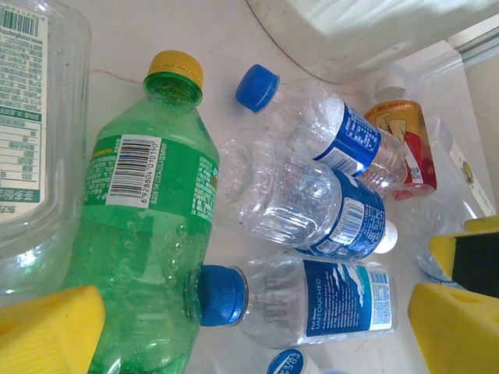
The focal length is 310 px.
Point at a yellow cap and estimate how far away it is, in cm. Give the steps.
Pixel: (168, 61)
Endpoints: (153, 60), (203, 73)
Apparent span = sqrt((203 - 153)**2 + (73 - 60)**2) = 52 px
Actual span ~ 2.7 cm
Distance from the camera = focal length * actual span / apparent span = 310 * 2.7 / 52 = 16.1 cm
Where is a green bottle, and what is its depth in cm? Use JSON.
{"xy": [141, 243], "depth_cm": 11.8}
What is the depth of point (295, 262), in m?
0.173
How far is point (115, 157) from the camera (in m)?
0.126
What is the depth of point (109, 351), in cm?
10.9
